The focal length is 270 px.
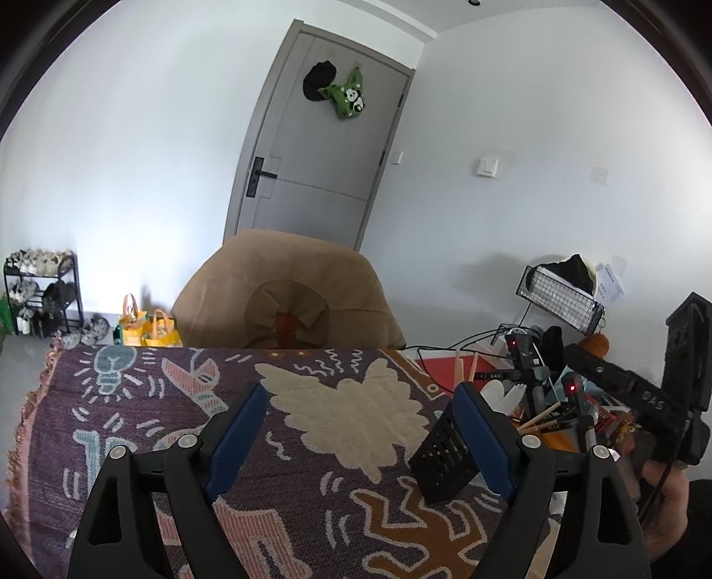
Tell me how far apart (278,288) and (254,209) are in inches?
40.01

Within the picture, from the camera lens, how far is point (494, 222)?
3.092 feet

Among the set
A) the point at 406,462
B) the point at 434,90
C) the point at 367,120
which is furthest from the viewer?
the point at 367,120

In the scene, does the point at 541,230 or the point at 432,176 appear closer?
the point at 541,230

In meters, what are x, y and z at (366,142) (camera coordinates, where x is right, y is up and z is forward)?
(0.055, 1.054, 1.502)

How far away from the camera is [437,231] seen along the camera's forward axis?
48.01 inches

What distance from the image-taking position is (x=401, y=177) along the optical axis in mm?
1468

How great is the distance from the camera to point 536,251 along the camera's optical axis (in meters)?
0.786

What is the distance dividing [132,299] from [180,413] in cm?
121.0

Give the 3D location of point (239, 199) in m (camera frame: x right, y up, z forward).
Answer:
(-0.668, 0.620, 1.355)

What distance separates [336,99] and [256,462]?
5.365 ft

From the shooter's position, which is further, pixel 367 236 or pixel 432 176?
pixel 367 236

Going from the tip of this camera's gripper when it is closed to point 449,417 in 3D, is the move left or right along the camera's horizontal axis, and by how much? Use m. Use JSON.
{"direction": "right", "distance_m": 0.103}

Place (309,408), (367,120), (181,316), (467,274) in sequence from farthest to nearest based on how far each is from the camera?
1. (367,120)
2. (467,274)
3. (181,316)
4. (309,408)

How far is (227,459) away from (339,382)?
390 millimetres

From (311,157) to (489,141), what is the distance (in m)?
0.987

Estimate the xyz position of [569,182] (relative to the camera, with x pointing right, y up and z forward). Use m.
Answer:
(0.714, 0.429, 0.644)

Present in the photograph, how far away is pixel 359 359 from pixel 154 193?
1.445 meters

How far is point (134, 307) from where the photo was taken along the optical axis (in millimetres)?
1083

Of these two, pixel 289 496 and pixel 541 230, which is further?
pixel 541 230

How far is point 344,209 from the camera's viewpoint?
1675 millimetres

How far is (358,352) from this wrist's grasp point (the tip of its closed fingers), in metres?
0.438

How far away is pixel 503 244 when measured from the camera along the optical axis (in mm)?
907

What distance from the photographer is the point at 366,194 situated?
1.691m

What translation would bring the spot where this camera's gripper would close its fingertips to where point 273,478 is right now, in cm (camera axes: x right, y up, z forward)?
(-9.6, -15.6, 12.6)

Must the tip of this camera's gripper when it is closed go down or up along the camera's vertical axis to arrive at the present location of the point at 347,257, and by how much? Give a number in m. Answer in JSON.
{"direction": "up", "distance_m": 0.169}

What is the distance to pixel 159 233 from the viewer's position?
1.211 m
